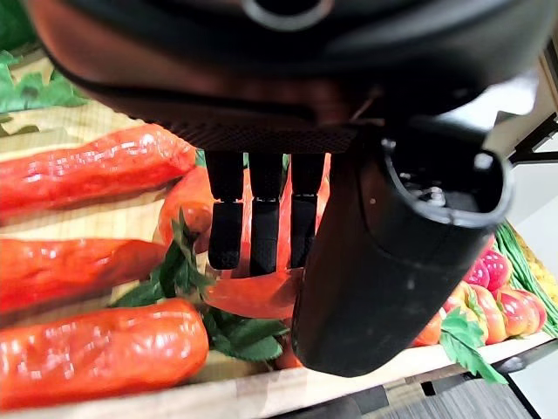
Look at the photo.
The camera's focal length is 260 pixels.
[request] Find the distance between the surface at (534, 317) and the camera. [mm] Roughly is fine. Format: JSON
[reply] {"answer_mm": 340}
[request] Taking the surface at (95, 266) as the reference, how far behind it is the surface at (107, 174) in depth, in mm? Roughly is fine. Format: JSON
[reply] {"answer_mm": 35}
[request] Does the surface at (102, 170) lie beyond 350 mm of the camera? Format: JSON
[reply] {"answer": false}
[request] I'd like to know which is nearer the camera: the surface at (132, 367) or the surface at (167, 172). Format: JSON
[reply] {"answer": "surface at (132, 367)"}
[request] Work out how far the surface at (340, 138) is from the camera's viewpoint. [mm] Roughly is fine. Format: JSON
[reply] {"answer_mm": 69}
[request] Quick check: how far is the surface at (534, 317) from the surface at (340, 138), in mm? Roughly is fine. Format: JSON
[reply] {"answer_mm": 429}
